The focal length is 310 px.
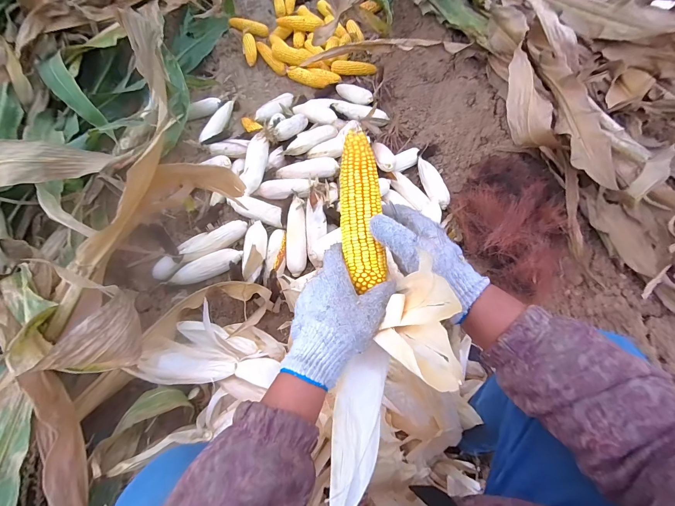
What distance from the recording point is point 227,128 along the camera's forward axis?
1.135 metres

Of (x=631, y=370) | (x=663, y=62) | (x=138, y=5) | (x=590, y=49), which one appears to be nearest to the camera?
(x=631, y=370)

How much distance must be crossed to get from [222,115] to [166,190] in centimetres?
59.2

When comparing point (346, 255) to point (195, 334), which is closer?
point (346, 255)

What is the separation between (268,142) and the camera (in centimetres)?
98.3

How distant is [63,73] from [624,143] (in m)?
1.511

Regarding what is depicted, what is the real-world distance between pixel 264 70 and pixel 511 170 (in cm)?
107.7

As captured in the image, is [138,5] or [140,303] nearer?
[140,303]

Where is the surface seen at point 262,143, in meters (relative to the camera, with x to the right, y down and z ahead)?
(-0.233, -0.338, 0.960)

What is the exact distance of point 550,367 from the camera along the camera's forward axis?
0.284m

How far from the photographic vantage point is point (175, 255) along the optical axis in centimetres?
87.3

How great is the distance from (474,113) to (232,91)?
0.926 meters

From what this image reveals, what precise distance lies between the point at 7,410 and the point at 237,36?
59.00 inches

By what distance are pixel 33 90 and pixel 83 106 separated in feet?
0.562

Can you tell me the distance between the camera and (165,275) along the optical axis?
34.47 inches

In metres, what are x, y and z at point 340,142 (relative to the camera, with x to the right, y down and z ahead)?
(0.011, -0.373, 1.047)

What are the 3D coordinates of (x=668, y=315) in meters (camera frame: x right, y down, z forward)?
(0.781, 0.148, 0.733)

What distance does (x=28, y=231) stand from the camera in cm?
79.7

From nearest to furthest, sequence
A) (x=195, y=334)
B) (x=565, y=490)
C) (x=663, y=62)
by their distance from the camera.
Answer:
(x=565, y=490)
(x=195, y=334)
(x=663, y=62)

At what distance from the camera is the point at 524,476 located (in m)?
0.358

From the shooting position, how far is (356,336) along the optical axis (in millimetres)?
309

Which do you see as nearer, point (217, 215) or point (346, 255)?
point (346, 255)

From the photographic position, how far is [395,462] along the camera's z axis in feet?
1.476
